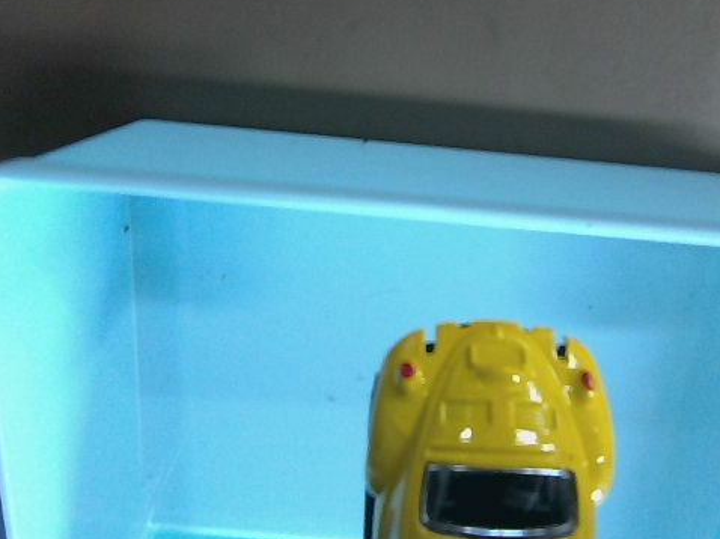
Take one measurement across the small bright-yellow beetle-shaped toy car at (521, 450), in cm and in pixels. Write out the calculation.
Actual size ≈ 4.8 cm
Opposite edges: (369, 450), (612, 450)
Size in the image = 612 - 369 = 243 px
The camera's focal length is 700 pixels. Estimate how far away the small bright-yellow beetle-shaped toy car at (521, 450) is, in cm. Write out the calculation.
Depth = focal length · actual size / size in the image = 700 · 4.8 / 243 = 13.8 cm
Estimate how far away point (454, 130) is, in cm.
29.3
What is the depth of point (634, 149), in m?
0.298
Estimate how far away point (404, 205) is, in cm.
20.5
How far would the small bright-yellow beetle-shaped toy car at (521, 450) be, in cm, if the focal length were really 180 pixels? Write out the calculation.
Depth = focal length · actual size / size in the image = 180 · 4.8 / 243 = 3.6 cm
